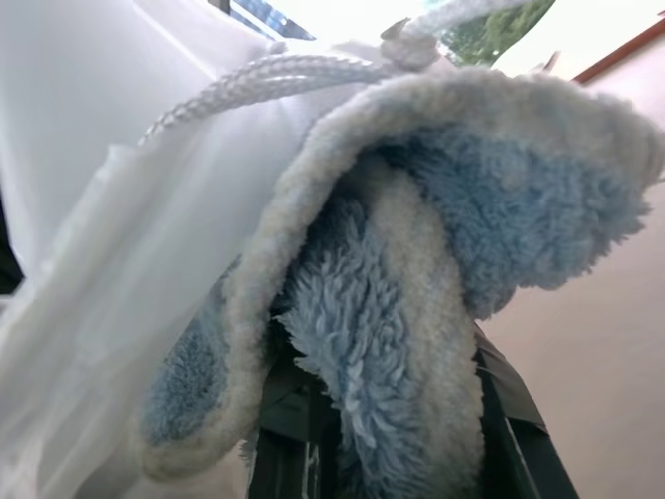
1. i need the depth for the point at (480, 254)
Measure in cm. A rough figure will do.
About 6 cm
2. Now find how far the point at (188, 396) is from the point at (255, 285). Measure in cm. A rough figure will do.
About 4 cm
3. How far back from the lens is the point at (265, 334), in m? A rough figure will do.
About 0.07 m
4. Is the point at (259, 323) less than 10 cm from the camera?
Yes
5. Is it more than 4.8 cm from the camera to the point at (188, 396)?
Yes
